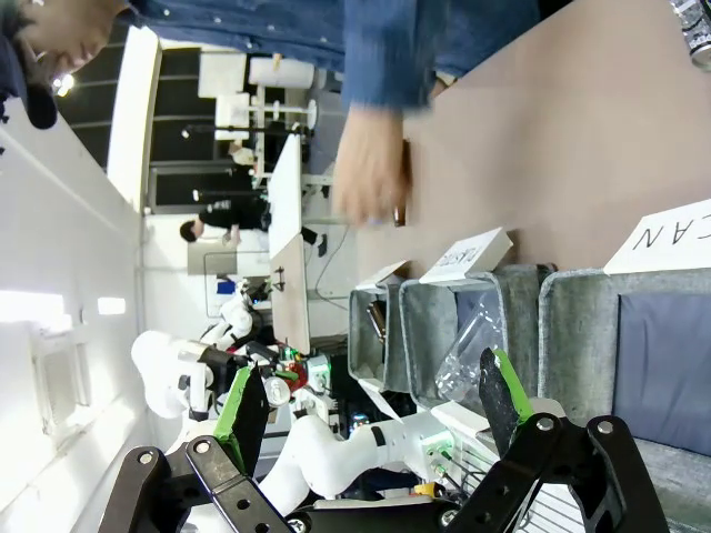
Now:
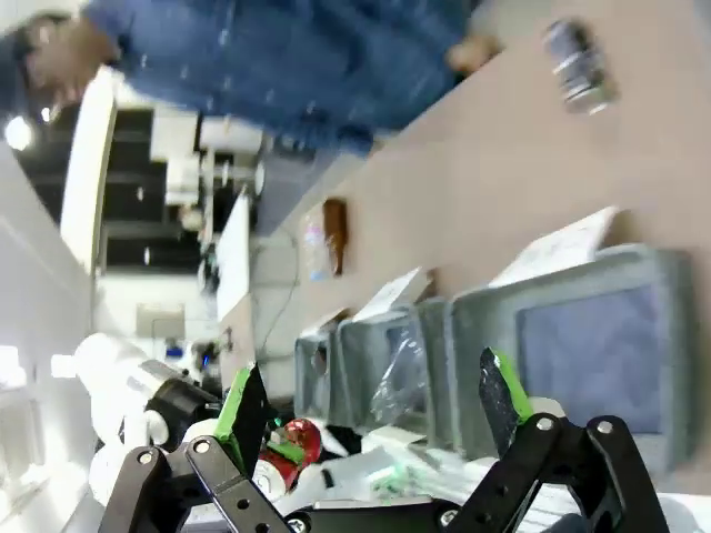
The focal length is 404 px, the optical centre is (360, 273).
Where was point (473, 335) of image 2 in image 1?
[567, 319]
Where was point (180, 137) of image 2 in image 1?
[229, 73]
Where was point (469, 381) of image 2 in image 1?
[556, 374]
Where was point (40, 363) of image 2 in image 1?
[87, 305]
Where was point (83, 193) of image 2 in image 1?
[130, 133]
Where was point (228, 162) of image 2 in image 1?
[278, 99]
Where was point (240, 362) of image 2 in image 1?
[292, 301]
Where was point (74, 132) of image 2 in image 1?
[119, 74]
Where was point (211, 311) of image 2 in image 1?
[263, 246]
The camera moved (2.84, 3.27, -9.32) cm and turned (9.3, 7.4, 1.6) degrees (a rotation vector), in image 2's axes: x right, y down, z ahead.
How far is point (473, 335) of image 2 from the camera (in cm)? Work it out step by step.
Same point in image 1: (567, 319)
Lens distortion: too large to triangulate
Depth ≈ 51.3 cm
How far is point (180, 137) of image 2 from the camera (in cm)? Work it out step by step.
Same point in image 1: (229, 73)
Lens distortion: too large to triangulate
Depth ≈ 604.3 cm
